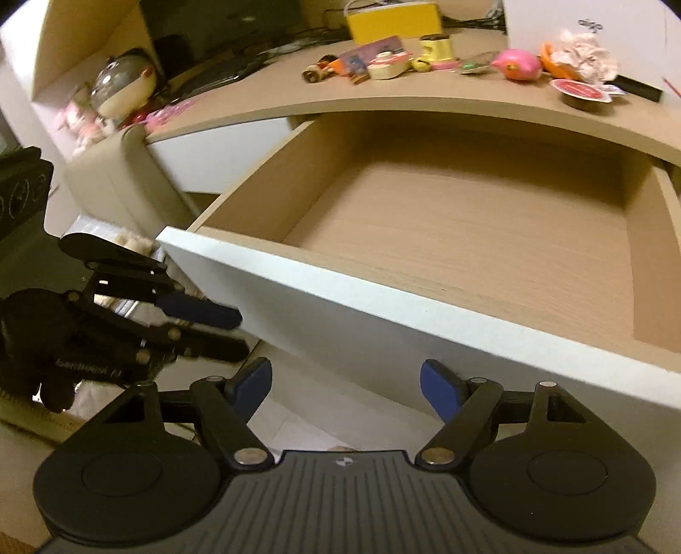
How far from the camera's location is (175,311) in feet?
0.646

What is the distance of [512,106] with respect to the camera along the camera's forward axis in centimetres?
24.7

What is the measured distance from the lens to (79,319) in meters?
0.135

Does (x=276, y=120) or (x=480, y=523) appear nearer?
(x=480, y=523)

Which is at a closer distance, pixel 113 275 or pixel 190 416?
pixel 190 416

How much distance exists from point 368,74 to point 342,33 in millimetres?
607

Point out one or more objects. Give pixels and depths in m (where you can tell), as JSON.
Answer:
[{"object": "round toy", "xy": [124, 85], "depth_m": 0.741}, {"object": "wooden drawer", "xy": [340, 281]}, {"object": "red-lidded cup", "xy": [583, 91]}, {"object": "yellow box", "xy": [392, 21], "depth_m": 0.512}, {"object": "pink toy", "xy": [516, 64], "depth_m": 0.256}, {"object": "cream tin", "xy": [387, 66], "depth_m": 0.340}]

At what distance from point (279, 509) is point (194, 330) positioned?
181 mm

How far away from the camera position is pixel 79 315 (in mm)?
136

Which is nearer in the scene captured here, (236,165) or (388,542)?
(388,542)

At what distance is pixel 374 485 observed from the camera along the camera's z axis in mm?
47

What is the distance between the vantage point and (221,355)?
8.20 inches

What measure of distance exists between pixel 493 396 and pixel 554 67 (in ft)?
1.276

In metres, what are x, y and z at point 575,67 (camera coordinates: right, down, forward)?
(0.265, -0.250, 0.223)

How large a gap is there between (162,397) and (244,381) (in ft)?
0.091

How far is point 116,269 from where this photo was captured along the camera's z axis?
187 millimetres

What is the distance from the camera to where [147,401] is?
0.225 feet

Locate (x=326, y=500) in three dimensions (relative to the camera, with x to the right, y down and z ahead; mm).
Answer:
(-3, 36, 44)
